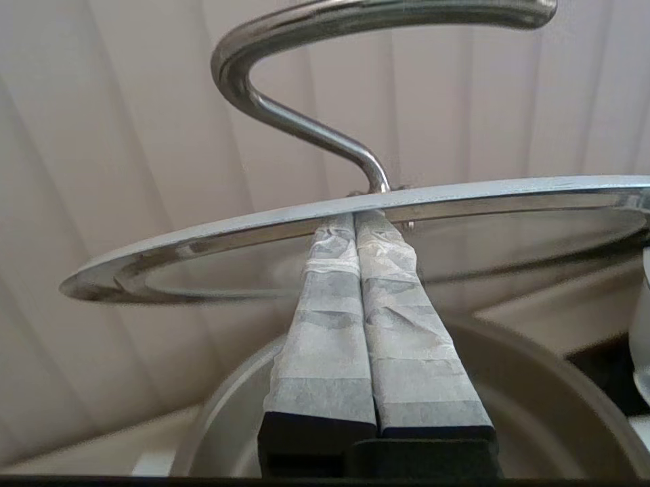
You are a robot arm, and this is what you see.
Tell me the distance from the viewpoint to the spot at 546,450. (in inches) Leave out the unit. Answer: 13.8
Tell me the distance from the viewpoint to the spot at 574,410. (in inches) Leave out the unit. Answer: 12.6
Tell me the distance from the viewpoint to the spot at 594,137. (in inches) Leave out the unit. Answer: 18.5
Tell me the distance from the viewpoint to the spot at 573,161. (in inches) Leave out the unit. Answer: 18.9
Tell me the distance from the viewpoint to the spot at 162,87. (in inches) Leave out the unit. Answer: 12.9
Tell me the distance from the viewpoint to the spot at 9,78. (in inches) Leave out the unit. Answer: 11.7
